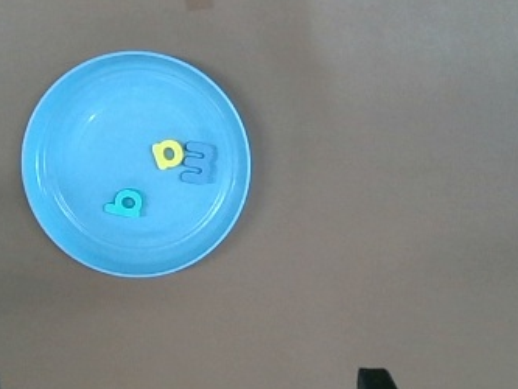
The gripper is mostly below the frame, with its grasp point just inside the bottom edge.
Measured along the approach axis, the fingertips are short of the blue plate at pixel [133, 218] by 0.382 metres.
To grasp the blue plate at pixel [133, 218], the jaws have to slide left.
